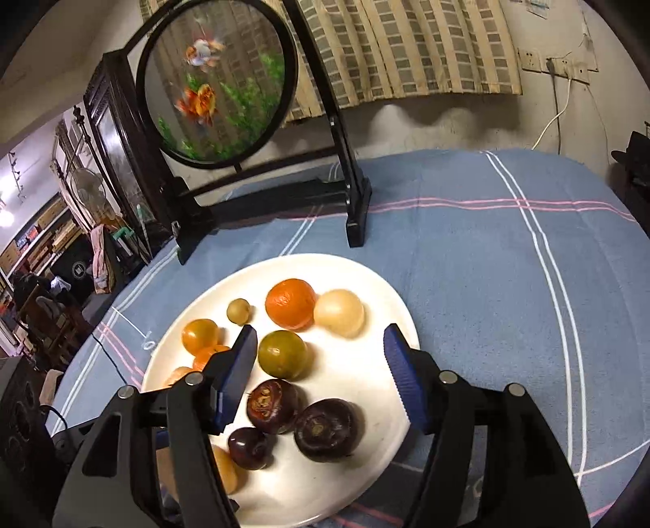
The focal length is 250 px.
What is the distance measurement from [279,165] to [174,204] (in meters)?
0.246

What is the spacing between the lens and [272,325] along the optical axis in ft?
0.772

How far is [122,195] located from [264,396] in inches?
75.82

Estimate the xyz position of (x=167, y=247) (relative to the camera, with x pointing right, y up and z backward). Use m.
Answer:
(-0.350, 0.040, -0.489)

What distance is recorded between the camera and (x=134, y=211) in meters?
1.392

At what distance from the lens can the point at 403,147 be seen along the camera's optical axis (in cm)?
84.8

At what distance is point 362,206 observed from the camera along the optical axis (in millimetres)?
320

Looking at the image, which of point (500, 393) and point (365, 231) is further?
point (365, 231)

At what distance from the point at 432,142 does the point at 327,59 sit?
1.583 feet

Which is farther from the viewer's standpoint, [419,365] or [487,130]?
[487,130]

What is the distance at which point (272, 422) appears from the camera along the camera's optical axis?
139 mm

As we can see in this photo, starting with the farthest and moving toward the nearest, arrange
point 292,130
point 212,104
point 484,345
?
point 292,130 → point 212,104 → point 484,345

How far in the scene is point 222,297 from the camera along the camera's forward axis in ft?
0.881

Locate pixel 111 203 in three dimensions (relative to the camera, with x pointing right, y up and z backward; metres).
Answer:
(-1.747, 0.511, -1.481)

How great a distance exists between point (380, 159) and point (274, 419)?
0.473m

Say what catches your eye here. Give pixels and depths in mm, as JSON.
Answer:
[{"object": "dark fruits", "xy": [325, 429], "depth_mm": 124}, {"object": "blue cloth", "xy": [467, 252], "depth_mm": 215}, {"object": "greenish citrus", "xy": [282, 354], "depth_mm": 166}]

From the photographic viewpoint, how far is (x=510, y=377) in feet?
0.397

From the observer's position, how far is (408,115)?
754mm
